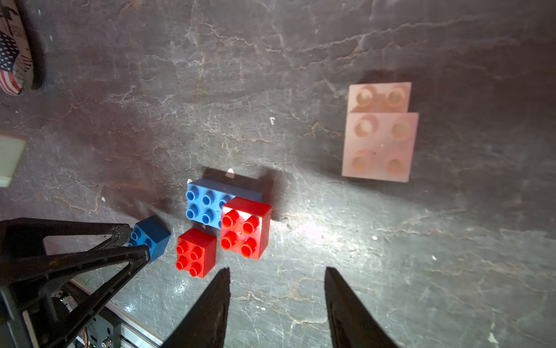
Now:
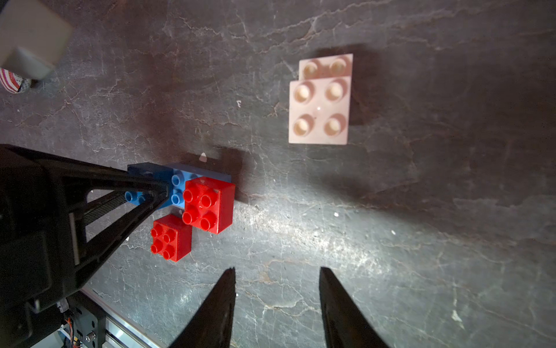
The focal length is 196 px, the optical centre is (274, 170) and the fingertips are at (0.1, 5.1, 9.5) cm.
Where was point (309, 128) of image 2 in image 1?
[368, 164]
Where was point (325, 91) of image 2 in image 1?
[389, 128]
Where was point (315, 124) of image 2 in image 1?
[376, 161]
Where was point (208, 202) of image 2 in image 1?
[251, 229]
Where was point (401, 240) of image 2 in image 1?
[442, 265]
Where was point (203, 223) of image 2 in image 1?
[244, 249]
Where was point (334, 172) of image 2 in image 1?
[374, 196]
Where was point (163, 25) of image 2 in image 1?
[186, 31]
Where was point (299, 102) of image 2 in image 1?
[359, 136]
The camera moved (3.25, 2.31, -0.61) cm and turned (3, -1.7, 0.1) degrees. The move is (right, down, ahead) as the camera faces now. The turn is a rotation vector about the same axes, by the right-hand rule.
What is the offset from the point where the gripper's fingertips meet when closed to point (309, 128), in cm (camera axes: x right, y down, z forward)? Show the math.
Match in image 1: (368, 164)
Lens distortion: small
With the camera's turn undone = (368, 164) rotated by (-3, 1.7, -0.1) degrees = (375, 174)
Disparity in x = 375 - 309 = 66 px
Pixels from centre = 375 - 274 = 101 px
Depth = (focal length * move right - pixels from centre * move ahead) / disparity = (196 * 3.25 - 101 * (-0.61)) / 66 = (637 - (-61.61)) / 66 = 698.61 / 66 = 10.6 cm
Right of the camera ~ 1.9 cm
Down from the camera ~ -2.1 cm
Offset = (right, down, depth) - fingertips = (1.9, -2.1, 10.6) - (0.1, 5.1, 9.5) = (1.8, -7.2, 1.1) cm
Between the fingers? no
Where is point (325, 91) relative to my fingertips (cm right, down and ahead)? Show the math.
Match in image 1: (389, 128)
Lens distortion: small
With the camera's turn undone = (389, 128) rotated by (-3, 1.7, -0.1) degrees = (396, 138)
Disparity in x = 396 - 325 = 71 px
Pixels from centre = 396 - 274 = 122 px
Depth = (focal length * move right - pixels from centre * move ahead) / disparity = (196 * 3.25 - 122 * (-0.61)) / 71 = (637 - (-74.42)) / 71 = 711.42 / 71 = 10.0 cm
Right of the camera ~ 2.6 cm
Down from the camera ~ -3.8 cm
Offset = (right, down, depth) - fingertips = (2.6, -3.8, 10.0) - (0.1, 5.1, 9.5) = (2.5, -8.9, 0.5) cm
Between the fingers? no
